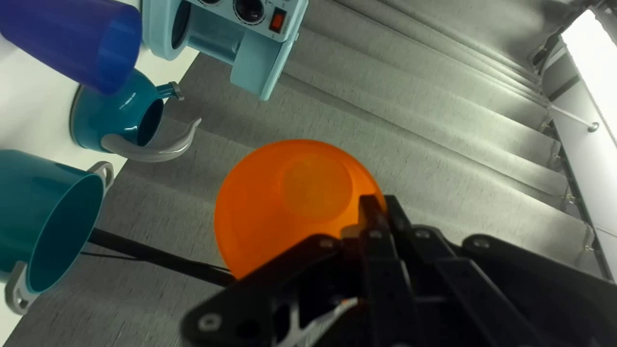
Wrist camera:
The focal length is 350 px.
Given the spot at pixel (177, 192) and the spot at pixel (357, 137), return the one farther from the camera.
the spot at pixel (357, 137)

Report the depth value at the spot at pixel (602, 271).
1.40 m

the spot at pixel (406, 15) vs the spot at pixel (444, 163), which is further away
the spot at pixel (406, 15)

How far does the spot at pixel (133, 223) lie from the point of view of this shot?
0.85 m

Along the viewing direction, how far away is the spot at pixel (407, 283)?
0.09 m

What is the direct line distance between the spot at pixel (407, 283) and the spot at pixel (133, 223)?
0.88 m

